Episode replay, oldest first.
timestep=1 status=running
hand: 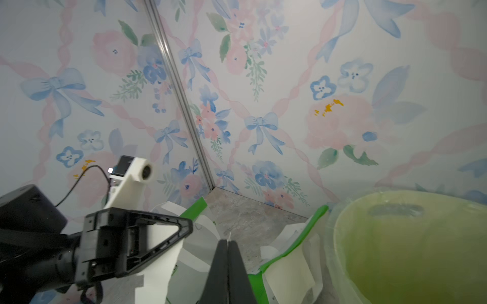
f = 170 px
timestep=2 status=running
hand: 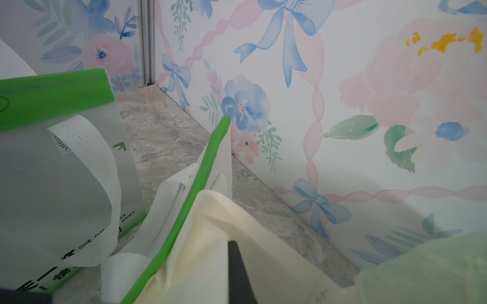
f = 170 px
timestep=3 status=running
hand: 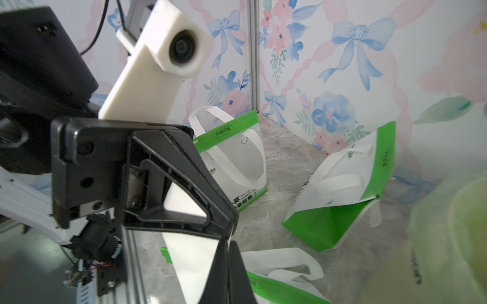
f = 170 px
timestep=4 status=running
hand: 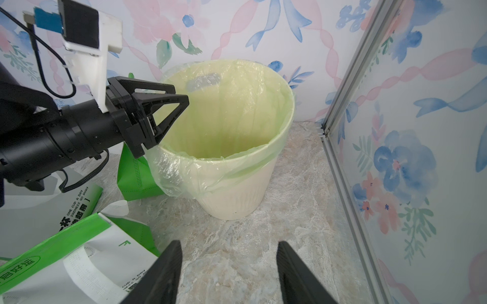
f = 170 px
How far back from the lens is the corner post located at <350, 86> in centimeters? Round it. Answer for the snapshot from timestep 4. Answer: From the lens, the corner post located at <350, 86> is about 54 cm away.
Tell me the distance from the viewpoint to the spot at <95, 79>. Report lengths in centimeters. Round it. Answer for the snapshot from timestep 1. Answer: Measured from the camera, the spot at <95, 79> is 57 cm away.
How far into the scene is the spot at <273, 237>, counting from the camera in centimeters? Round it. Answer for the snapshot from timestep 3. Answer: The distance between the lens and the spot at <273, 237> is 47 cm.
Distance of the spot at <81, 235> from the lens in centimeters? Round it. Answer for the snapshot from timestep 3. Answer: Seen from the camera, the spot at <81, 235> lies at a depth of 39 cm.
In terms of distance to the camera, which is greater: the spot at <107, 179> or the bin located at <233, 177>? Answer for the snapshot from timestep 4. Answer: Of the spot at <107, 179> and the bin located at <233, 177>, the more remote from the camera is the spot at <107, 179>.
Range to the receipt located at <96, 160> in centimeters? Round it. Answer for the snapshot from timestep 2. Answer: The receipt located at <96, 160> is at a depth of 16 cm.
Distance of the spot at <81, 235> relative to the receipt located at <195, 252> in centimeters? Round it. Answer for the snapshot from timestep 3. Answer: The receipt located at <195, 252> and the spot at <81, 235> are 44 cm apart.
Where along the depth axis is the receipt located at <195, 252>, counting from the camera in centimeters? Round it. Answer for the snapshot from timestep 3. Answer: Along the camera's viewing axis, the receipt located at <195, 252> is 11 cm out.
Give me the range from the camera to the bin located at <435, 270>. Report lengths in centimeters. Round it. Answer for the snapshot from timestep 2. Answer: From where the picture was taken, the bin located at <435, 270> is about 13 cm away.
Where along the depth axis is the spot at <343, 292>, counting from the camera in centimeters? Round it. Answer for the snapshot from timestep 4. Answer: Looking through the camera, the spot at <343, 292> is about 37 cm away.
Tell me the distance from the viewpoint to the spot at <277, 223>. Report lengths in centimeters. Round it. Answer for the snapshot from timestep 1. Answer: The distance between the lens and the spot at <277, 223> is 69 cm.
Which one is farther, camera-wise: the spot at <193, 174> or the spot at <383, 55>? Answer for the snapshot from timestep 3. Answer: Of the spot at <193, 174> and the spot at <383, 55>, the more distant from the viewpoint is the spot at <383, 55>.
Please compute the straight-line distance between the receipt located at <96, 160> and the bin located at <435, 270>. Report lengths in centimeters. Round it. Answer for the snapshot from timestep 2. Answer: The straight-line distance between the receipt located at <96, 160> and the bin located at <435, 270> is 29 cm.
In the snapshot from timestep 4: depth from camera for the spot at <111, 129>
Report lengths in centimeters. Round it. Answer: The estimated depth of the spot at <111, 129> from the camera is 20 cm.
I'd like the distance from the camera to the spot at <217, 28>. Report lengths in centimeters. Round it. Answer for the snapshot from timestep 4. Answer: From the look of it, the spot at <217, 28> is 47 cm from the camera.
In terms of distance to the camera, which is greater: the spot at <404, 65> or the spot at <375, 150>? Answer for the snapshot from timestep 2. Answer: Of the two, the spot at <404, 65> and the spot at <375, 150>, the farther is the spot at <375, 150>.
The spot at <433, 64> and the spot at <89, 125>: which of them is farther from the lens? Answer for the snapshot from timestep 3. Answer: Ranking the spot at <433, 64> and the spot at <89, 125> by depth, the farther comes out as the spot at <433, 64>.
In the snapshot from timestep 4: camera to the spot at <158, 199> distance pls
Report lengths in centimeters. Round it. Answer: The spot at <158, 199> has a depth from the camera of 52 cm.
